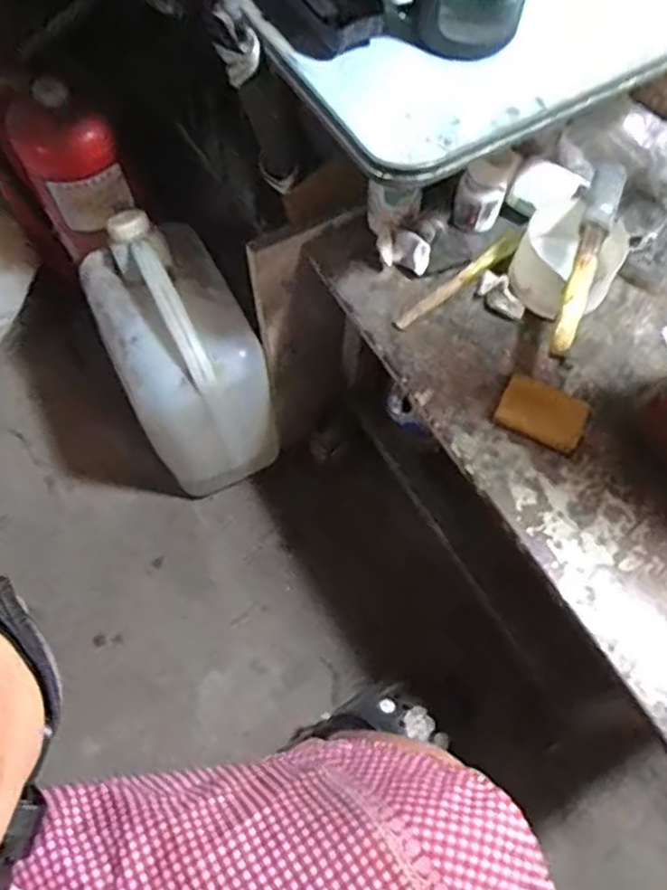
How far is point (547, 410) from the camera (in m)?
0.60
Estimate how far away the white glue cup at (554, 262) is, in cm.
63.2
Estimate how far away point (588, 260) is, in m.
0.58
